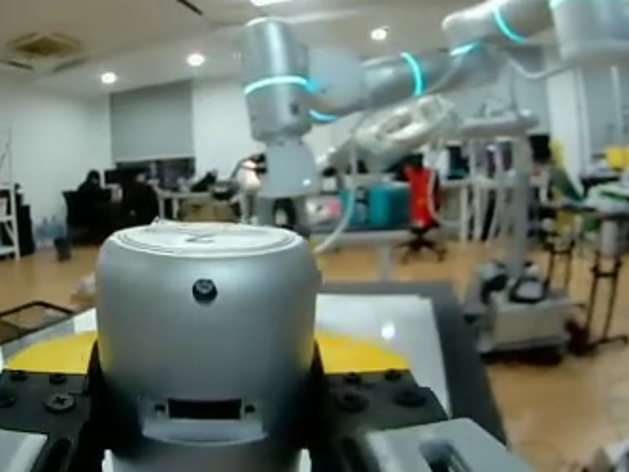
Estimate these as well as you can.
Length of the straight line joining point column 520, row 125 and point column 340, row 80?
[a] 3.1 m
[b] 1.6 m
b
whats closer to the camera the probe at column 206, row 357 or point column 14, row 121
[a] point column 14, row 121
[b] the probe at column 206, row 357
b
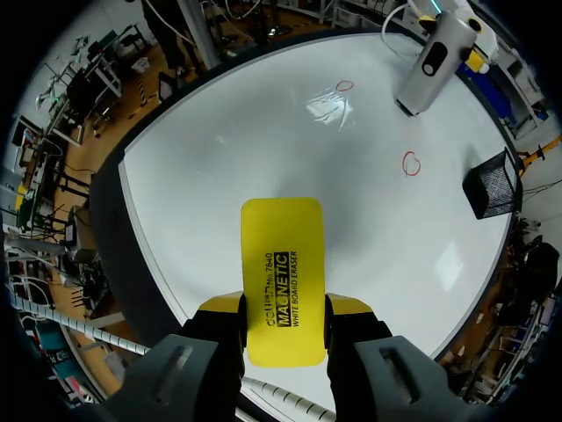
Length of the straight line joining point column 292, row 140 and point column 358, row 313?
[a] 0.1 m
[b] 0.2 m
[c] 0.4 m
b
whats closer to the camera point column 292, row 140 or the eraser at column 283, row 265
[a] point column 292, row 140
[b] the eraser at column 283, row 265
b
